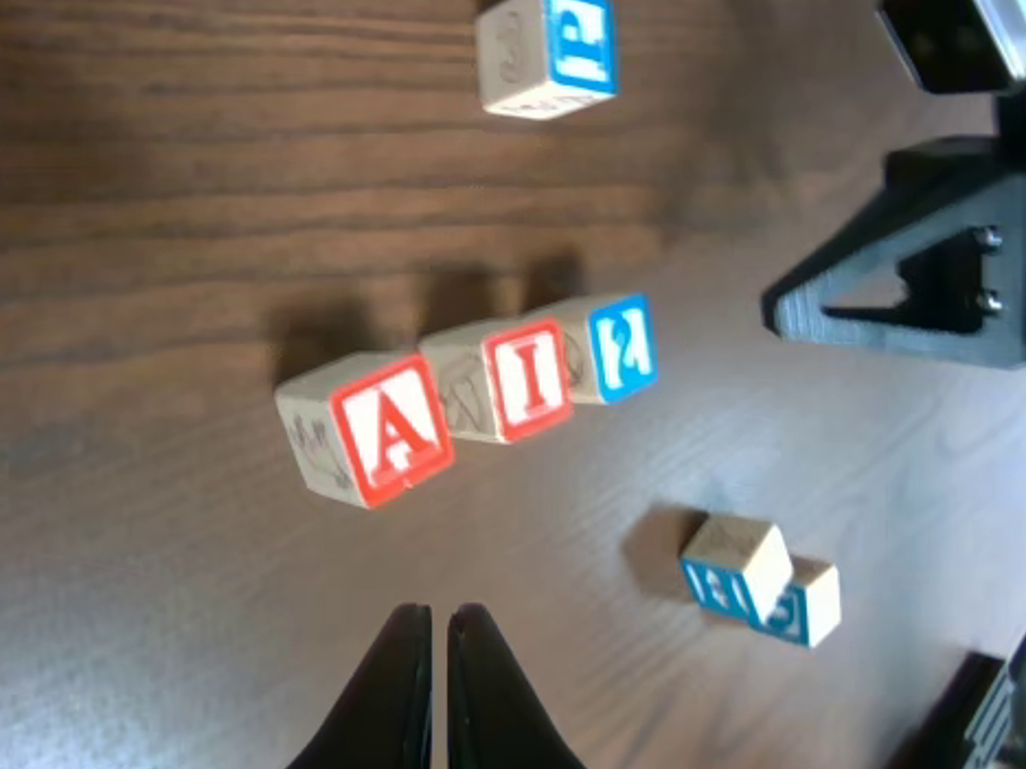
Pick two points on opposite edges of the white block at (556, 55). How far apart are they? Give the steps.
Physical size: about 4.3 cm
Edges: (477, 60), (615, 52)
Size in the image = sqrt((615 - 477)^2 + (60 - 52)^2) = 138 px
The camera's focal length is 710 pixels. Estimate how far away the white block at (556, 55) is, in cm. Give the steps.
Distance from the camera = focal length * physical size / size in the image = 710 * 4.3 / 138 = 22.1 cm
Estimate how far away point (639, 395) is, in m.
0.283
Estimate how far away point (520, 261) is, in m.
0.241
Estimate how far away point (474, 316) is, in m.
0.230
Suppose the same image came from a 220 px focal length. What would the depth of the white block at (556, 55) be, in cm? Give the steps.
Distance from the camera = focal length * physical size / size in the image = 220 * 4.3 / 138 = 6.9 cm
